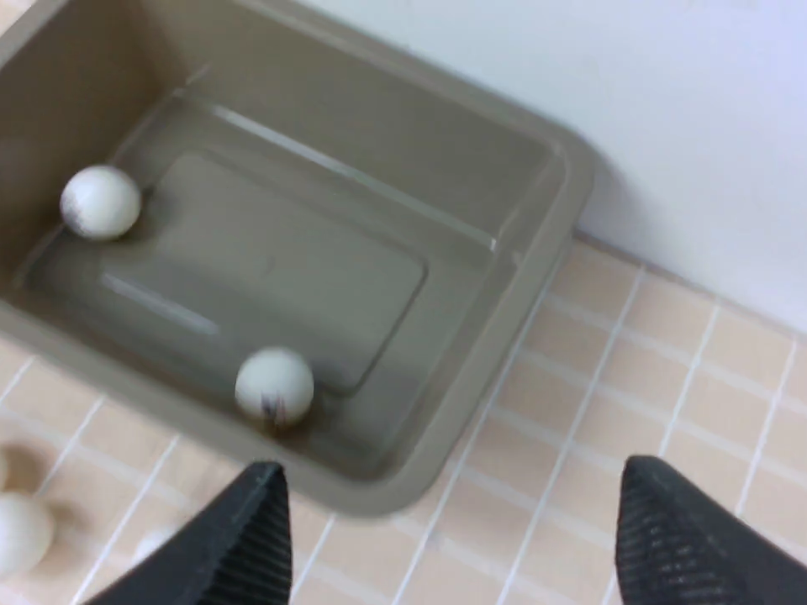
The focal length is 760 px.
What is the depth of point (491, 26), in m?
0.361
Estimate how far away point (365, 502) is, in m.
0.311
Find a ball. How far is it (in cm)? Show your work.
Location: (102, 196)
Edge pixels: (77, 233), (124, 173)
Apparent span = sqrt((124 - 77)^2 + (233 - 173)^2) = 76 px
True span ≈ 4.3 cm
Depth = focal length * true span / apparent span = 760 * 4.3 / 76 = 43.0 cm
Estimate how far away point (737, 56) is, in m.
0.308
